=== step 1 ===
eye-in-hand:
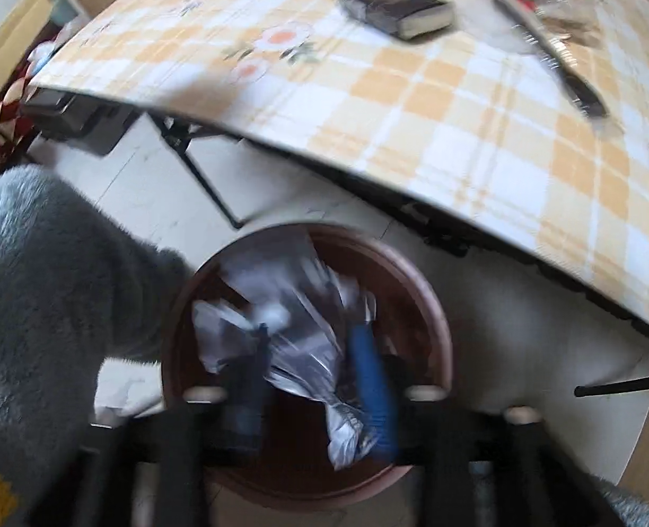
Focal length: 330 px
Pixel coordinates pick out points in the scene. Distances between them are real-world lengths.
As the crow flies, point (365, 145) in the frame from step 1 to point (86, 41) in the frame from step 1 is 45 cm.
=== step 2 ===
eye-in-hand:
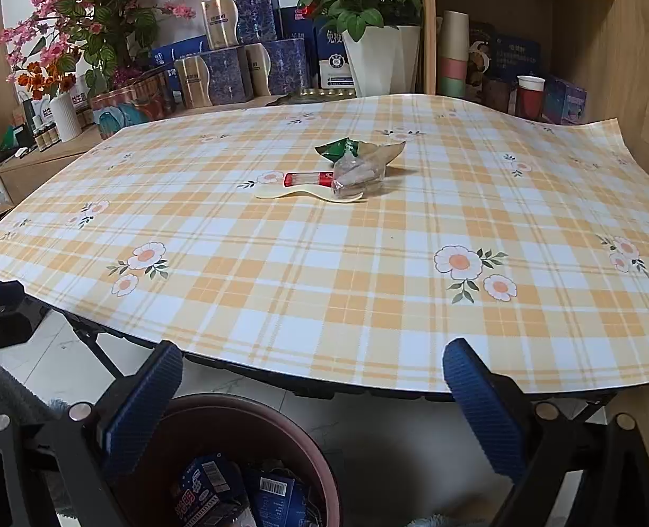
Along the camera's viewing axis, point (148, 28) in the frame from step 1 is 23 cm out.
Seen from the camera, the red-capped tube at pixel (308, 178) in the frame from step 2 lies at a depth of 33 cm.
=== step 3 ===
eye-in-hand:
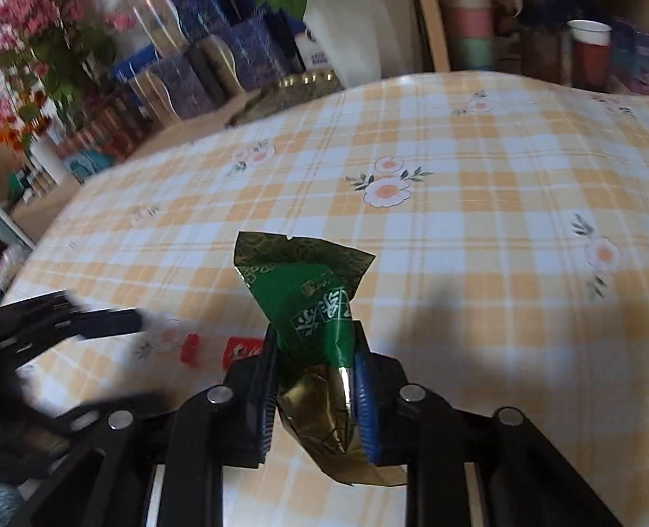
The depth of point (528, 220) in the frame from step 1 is 11 cm.
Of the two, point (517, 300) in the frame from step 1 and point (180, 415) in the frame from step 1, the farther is point (517, 300) in the frame from step 1.
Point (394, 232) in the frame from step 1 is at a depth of 65 cm.
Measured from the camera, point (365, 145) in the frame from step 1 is 14 cm away.
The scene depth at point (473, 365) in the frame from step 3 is 15 cm.
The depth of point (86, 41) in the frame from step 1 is 28 cm.
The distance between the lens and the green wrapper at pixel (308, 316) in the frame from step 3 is 10 cm.
